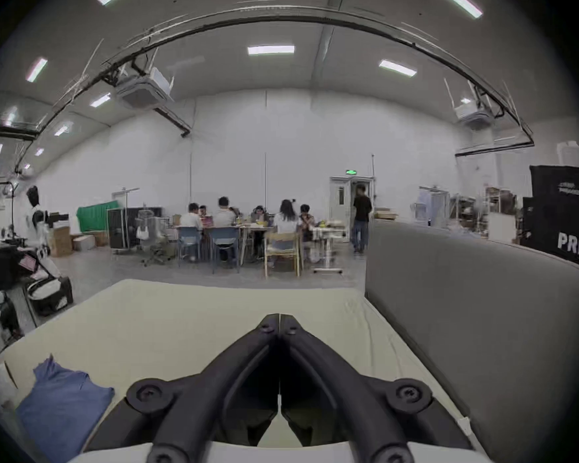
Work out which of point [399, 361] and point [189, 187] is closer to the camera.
Point [399, 361]
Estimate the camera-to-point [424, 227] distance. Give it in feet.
2.1 ft
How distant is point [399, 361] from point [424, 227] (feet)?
1.8 ft
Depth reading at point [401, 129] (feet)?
18.8 ft
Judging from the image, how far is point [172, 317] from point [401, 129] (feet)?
26.8 ft
